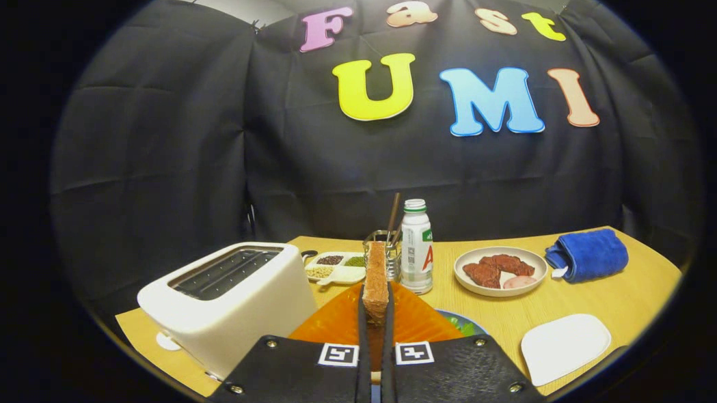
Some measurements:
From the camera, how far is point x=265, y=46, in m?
0.836 metres
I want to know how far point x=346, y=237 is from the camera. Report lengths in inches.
33.3 inches
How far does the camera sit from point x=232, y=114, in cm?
84.6 centimetres
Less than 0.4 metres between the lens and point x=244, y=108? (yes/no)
No
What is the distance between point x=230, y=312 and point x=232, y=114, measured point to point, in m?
1.024 metres
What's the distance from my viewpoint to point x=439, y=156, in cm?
68.6 centimetres
